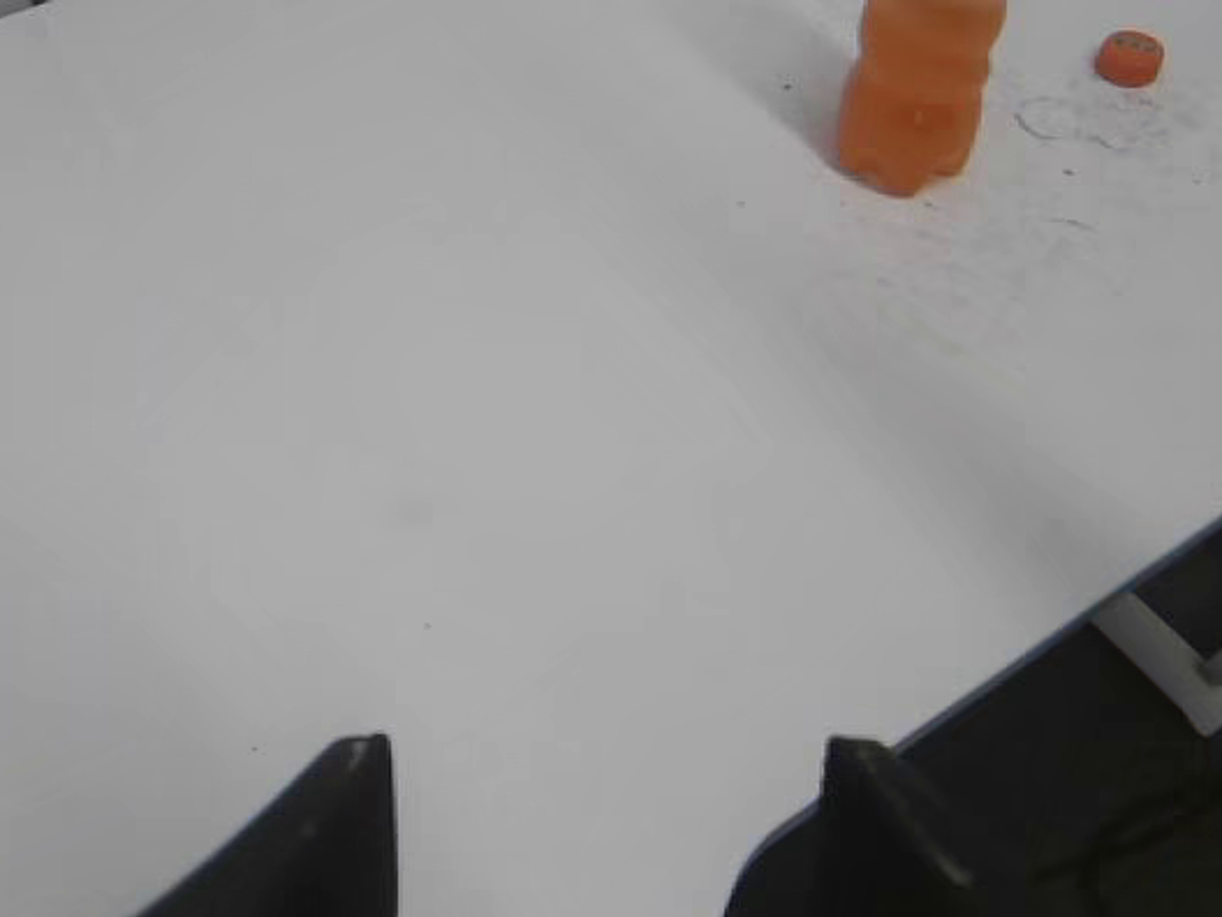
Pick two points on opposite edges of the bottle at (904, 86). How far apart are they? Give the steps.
Real size: about 5.1 cm
Edge pixels: (853, 74), (979, 105)
Apparent size = sqrt((979 - 853)^2 + (105 - 74)^2) = 130 px
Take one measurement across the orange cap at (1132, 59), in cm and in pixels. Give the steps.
Real size: about 2.7 cm
Edge pixels: (1103, 44), (1158, 72)
Apparent size = sqrt((1158 - 1103)^2 + (72 - 44)^2) = 62 px
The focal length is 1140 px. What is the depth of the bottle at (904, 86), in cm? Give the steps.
Depth = focal length * real size / apparent size = 1140 * 5.1 / 130 = 44.7 cm
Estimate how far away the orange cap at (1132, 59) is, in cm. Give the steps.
Depth = focal length * real size / apparent size = 1140 * 2.7 / 62 = 49.6 cm
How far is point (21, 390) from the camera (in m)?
0.428
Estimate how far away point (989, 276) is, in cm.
44.6
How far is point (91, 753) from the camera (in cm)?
34.2
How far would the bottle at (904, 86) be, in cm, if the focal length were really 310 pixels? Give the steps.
Depth = focal length * real size / apparent size = 310 * 5.1 / 130 = 12.2 cm
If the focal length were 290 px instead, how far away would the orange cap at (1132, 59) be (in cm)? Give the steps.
Depth = focal length * real size / apparent size = 290 * 2.7 / 62 = 12.6 cm
